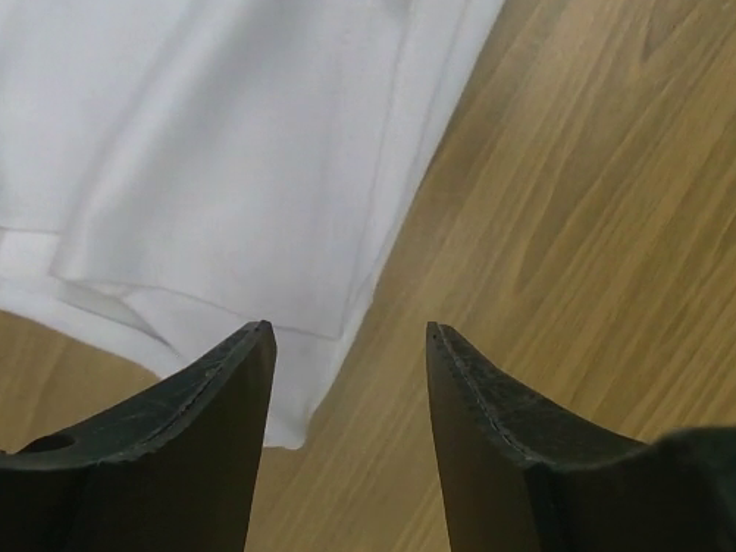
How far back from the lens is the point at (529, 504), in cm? approx. 5.5 cm
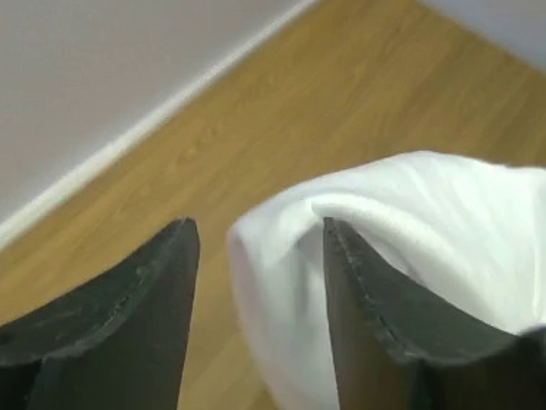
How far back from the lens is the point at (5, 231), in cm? approx. 65.0 cm
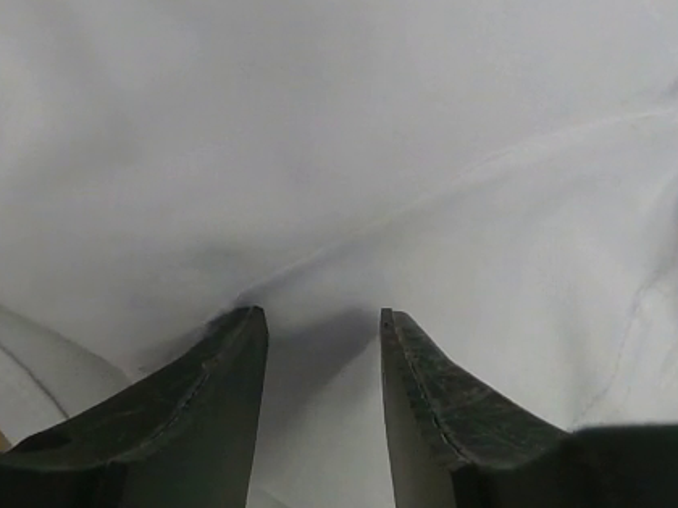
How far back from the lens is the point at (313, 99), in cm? approx. 14.5 cm
